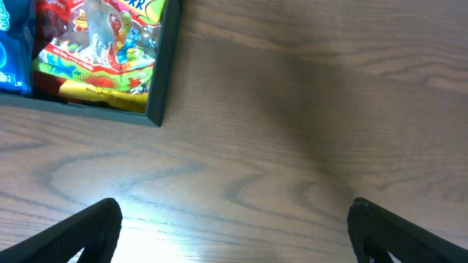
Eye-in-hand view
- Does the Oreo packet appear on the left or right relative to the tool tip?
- left
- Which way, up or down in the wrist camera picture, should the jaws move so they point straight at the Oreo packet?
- up
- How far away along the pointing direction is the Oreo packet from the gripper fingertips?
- 18.1 centimeters
